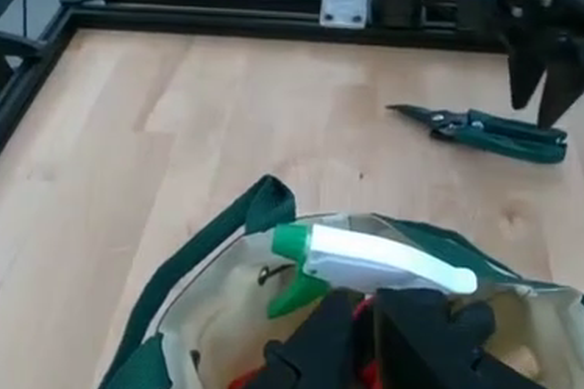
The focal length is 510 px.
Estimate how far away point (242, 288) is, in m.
0.254
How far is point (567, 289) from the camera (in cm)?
23.3
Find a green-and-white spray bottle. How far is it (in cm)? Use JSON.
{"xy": [378, 263], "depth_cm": 21.7}
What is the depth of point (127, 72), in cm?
53.6
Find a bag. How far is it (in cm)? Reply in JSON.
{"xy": [539, 319], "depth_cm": 23.9}
